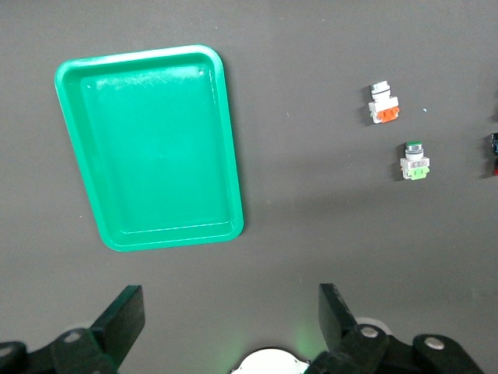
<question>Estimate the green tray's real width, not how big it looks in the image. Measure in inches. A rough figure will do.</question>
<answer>Close to 10 inches.</answer>
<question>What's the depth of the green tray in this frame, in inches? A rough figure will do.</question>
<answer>About 20 inches.</answer>
